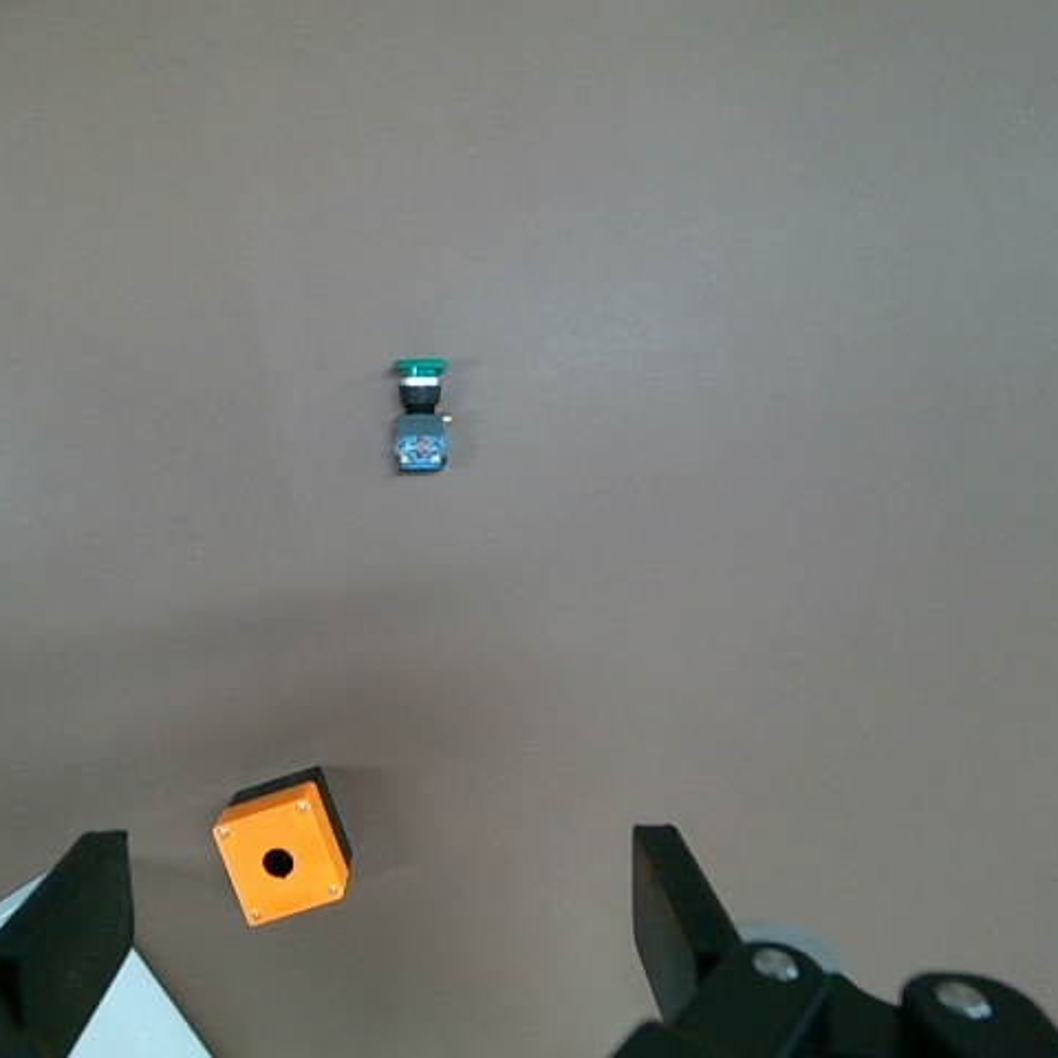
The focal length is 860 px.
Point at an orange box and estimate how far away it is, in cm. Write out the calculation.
Position in the image: (281, 836)
Edge pixels: (261, 786), (306, 908)
Span in the image = √((306 − 261)² + (908 − 786)²) = 130 px
Physical span ≈ 9.3 cm
Depth = focal length × physical span ÷ span in the image = 860 × 9.3 ÷ 130 = 61.5 cm
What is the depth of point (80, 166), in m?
0.61
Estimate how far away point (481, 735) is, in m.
0.65
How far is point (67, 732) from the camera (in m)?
0.66
